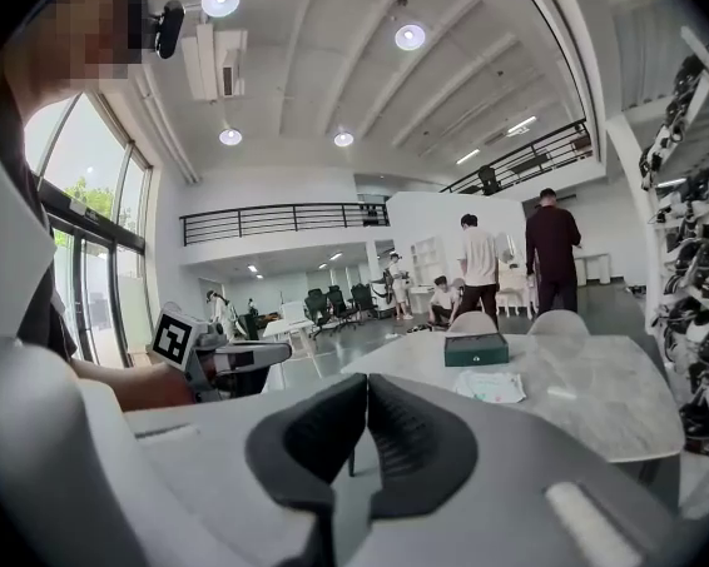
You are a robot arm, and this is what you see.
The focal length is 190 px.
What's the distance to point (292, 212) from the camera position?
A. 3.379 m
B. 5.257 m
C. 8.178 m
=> B.
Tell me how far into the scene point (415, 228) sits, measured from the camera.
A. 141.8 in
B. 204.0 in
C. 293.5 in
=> B.
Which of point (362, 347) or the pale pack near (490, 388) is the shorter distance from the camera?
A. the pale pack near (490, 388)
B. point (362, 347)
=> A.
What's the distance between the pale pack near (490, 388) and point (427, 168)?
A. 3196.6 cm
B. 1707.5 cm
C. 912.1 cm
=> C.
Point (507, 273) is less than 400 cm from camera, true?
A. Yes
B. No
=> A.
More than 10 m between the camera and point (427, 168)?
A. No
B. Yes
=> A.
